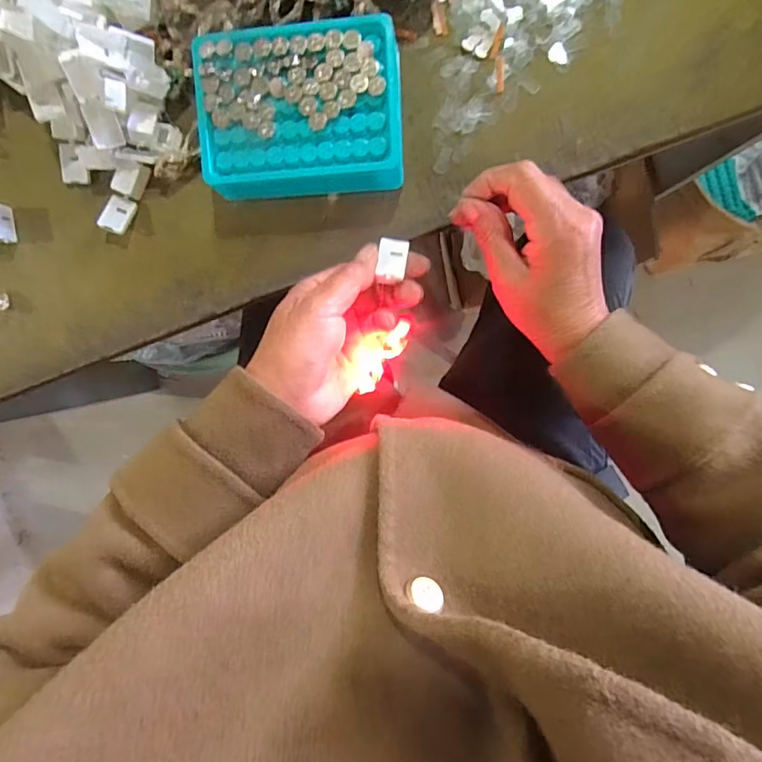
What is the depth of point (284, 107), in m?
0.301
